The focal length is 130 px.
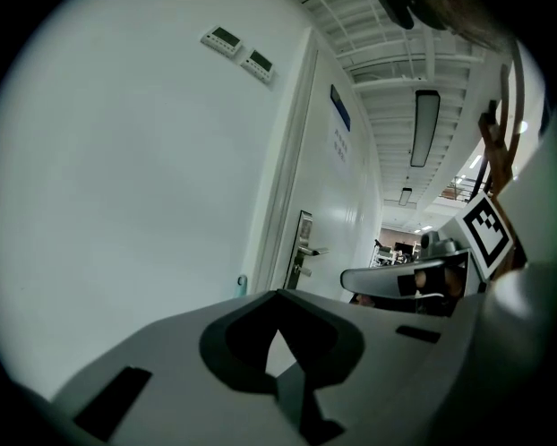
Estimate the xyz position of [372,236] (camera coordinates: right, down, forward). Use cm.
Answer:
(185.7, 27.3, 234.4)

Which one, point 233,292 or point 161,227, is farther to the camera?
point 233,292

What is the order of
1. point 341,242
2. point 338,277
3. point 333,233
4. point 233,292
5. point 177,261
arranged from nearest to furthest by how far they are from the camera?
point 177,261, point 233,292, point 333,233, point 341,242, point 338,277

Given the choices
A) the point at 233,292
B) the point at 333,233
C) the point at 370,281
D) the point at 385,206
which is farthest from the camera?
the point at 385,206

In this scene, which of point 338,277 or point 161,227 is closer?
point 161,227

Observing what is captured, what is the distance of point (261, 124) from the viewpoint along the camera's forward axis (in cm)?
27.5

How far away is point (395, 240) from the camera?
221.14 inches

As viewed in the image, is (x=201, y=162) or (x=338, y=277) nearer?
(x=201, y=162)

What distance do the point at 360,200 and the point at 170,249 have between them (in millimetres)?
1231

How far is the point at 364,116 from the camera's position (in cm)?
98.2

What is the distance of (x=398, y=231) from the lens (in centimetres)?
561.2

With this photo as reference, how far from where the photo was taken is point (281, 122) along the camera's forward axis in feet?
0.97

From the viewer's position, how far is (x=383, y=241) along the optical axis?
228.28 inches

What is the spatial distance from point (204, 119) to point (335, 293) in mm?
1239

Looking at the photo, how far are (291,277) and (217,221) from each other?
1.050 ft

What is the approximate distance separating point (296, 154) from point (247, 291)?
15.73 inches

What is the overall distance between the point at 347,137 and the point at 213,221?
0.85 meters

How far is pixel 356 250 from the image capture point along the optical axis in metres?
1.24

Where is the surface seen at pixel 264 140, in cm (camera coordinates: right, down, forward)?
(-3.3, -19.7, 29.1)

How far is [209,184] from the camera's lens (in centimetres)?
22.1

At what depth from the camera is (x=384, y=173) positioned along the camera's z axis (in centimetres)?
236.8

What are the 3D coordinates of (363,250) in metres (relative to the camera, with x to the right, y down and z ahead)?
(1.111, 0.359, 1.594)

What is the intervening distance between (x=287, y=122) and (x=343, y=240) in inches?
30.03
